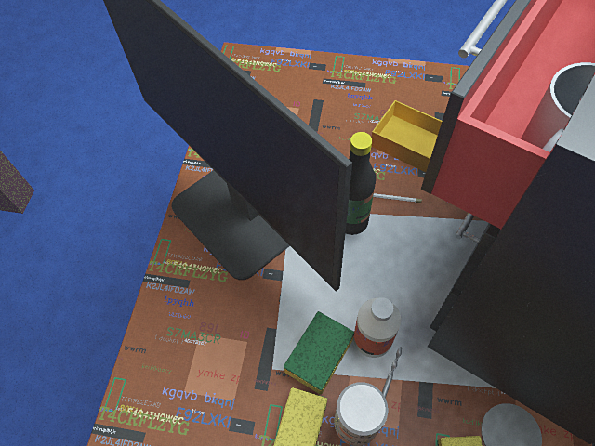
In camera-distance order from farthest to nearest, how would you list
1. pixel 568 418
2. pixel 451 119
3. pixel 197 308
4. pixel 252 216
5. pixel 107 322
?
1. pixel 107 322
2. pixel 252 216
3. pixel 197 308
4. pixel 568 418
5. pixel 451 119

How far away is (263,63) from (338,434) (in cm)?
77.7

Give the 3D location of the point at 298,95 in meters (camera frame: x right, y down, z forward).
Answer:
(0.003, -0.269, 1.108)

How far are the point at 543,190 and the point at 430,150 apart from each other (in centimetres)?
60.7

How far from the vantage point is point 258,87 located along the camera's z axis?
0.56m

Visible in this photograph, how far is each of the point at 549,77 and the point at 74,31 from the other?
241.8 centimetres

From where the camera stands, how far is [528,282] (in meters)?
0.54

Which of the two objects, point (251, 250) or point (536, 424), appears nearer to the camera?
point (536, 424)

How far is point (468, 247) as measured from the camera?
921 mm

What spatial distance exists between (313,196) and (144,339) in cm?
42.6

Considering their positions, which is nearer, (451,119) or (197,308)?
(451,119)

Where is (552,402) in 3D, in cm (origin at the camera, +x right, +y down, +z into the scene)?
(35.2, 24.8, 72.6)

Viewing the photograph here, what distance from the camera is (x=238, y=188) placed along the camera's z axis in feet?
2.75

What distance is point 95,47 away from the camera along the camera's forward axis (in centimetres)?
243.7

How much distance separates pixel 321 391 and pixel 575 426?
0.36 metres

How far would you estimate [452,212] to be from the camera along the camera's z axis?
95.7cm

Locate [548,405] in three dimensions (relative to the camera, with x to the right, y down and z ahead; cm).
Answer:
(35.3, 25.7, 74.2)

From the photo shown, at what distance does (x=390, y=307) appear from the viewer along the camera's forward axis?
725mm

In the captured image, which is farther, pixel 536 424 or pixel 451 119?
pixel 536 424

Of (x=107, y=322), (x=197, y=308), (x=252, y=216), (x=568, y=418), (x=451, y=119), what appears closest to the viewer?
(x=451, y=119)

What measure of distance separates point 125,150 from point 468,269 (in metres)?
1.79

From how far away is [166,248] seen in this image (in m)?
0.94

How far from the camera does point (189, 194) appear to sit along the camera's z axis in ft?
3.22
